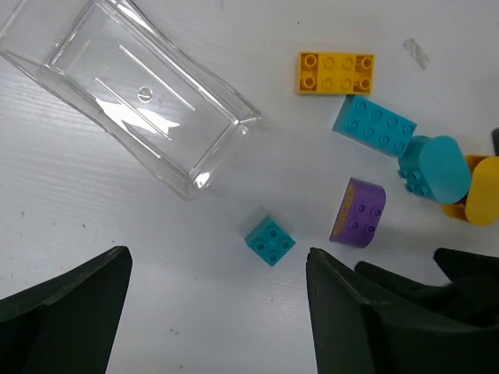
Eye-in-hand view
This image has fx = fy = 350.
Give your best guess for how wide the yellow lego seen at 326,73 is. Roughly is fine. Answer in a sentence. Measured across, the yellow lego seen at 326,73 comes to 3 centimeters.
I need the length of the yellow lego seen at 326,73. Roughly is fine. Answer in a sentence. Judging from the image, the yellow lego seen at 326,73 is about 6 centimeters long.
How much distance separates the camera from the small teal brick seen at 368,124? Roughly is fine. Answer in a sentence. In camera coordinates, the small teal brick seen at 368,124 has a depth of 29 centimeters.
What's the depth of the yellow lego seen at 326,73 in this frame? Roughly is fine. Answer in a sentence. Measured from the camera, the yellow lego seen at 326,73 is 28 centimeters away.
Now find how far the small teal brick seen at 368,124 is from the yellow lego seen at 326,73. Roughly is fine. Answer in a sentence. Measured point to point, the yellow lego seen at 326,73 and the small teal brick seen at 368,124 are 6 centimeters apart.
